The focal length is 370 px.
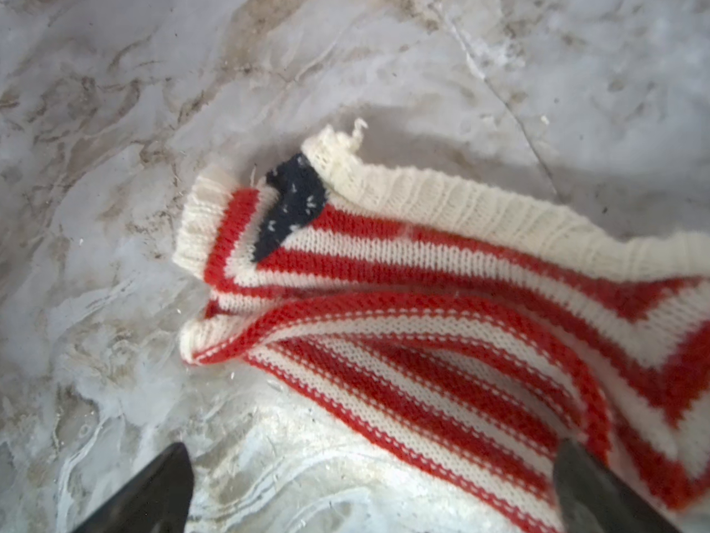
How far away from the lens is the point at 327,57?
152mm

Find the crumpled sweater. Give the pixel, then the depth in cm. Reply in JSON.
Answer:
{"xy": [483, 288], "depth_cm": 11.9}

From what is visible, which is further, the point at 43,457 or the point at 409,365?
the point at 43,457

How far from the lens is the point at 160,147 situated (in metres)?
0.187

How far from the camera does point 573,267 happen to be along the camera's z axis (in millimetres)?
107

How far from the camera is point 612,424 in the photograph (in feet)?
0.348

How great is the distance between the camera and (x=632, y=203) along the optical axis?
11.2cm

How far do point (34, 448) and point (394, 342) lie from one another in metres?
0.219

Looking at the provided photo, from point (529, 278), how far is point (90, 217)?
0.710ft

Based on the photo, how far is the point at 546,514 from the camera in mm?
115

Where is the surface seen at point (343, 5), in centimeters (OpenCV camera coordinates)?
(-0.5, -10.1, 15.0)

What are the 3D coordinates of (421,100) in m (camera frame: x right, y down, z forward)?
(0.025, -0.059, 0.137)

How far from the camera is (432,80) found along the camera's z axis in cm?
13.6

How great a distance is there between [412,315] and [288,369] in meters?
0.054

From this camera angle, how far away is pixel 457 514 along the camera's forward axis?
0.133m

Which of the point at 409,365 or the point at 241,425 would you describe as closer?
the point at 409,365

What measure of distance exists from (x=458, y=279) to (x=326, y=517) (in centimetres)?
10.3

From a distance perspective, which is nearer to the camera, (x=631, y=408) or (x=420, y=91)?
(x=631, y=408)
